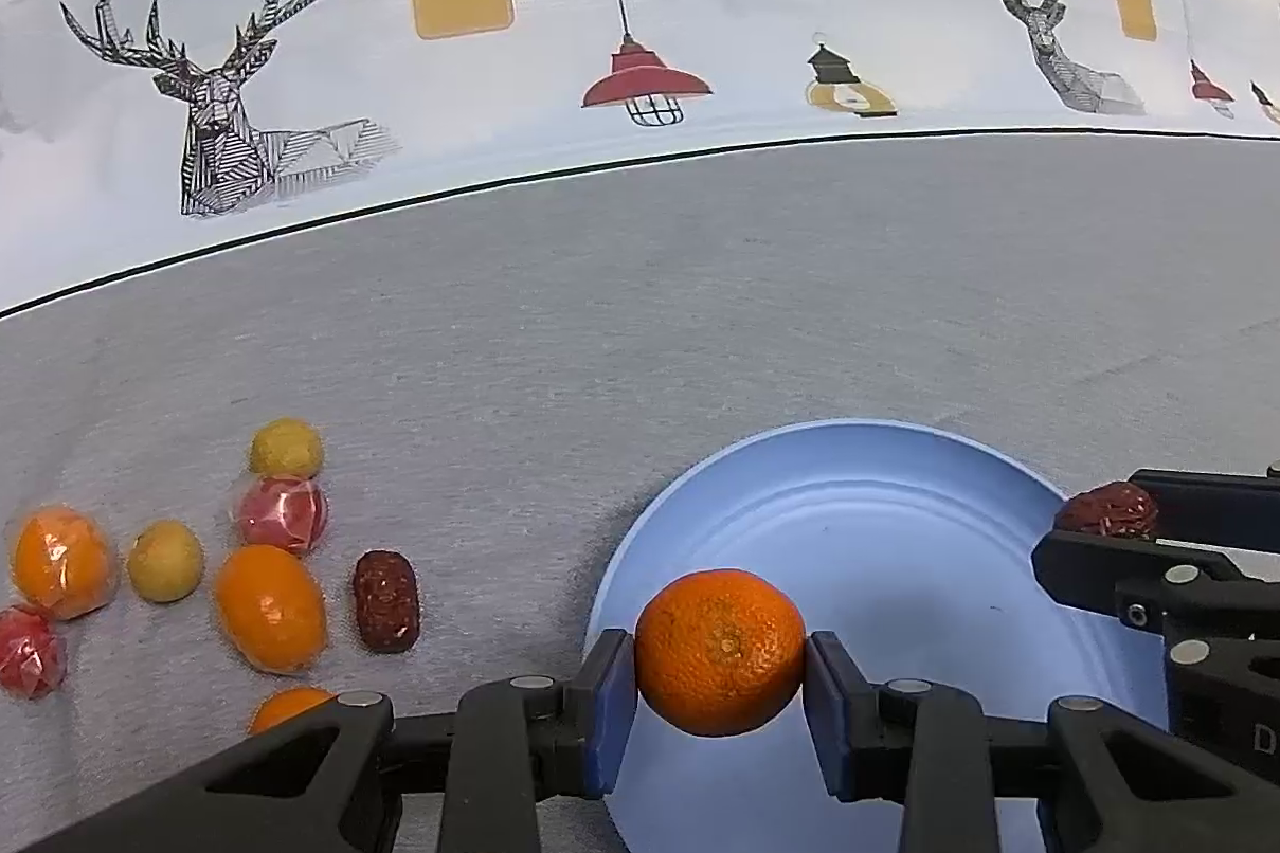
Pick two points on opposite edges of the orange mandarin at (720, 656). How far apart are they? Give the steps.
True span ≈ 3.3 cm
Opposite edges: (720, 568), (720, 737)
Span in pixels = 737 − 568 = 169 px
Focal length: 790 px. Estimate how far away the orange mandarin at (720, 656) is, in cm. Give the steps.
Distance = focal length × true span / span in pixels = 790 × 3.3 / 169 = 15.4 cm
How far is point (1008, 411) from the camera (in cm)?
33.5
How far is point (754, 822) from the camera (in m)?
0.215
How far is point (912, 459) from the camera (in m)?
0.288
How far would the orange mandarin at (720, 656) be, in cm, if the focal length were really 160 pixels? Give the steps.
Distance = focal length × true span / span in pixels = 160 × 3.3 / 169 = 3.1 cm
